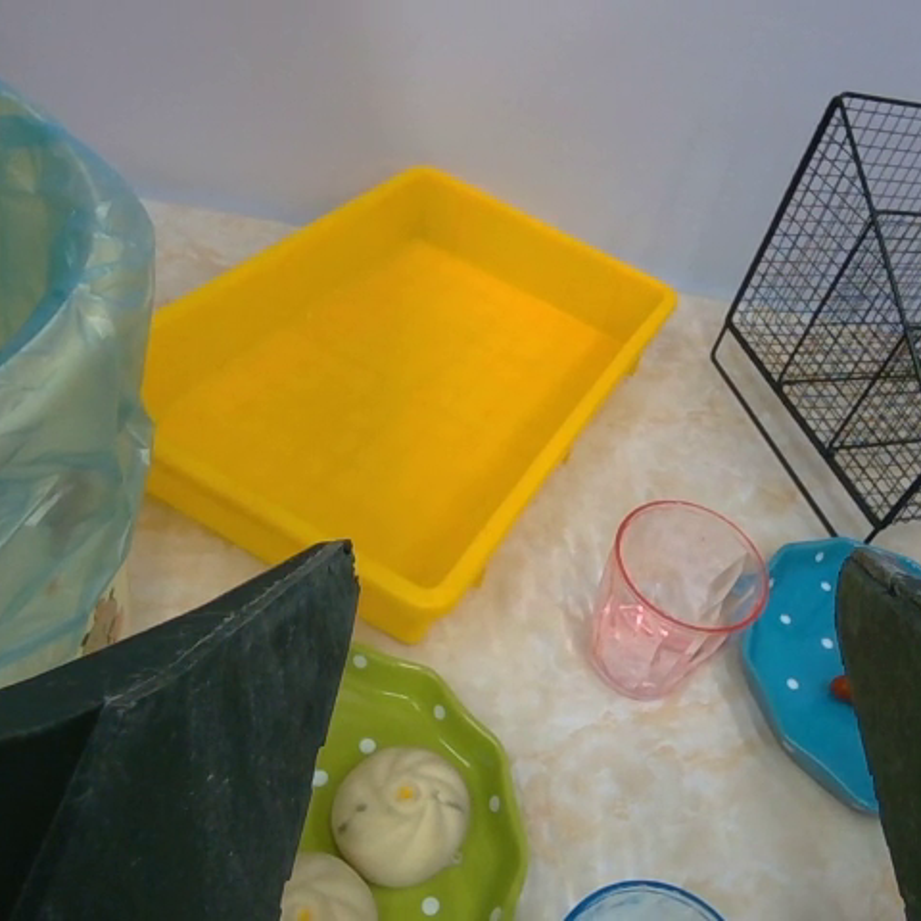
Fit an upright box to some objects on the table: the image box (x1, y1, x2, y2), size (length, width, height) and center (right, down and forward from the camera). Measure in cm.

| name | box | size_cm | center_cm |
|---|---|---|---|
| pink plastic cup | [593, 501, 769, 700] | [8.1, 8.1, 9.2] | [11.2, 8.4, 44.4] |

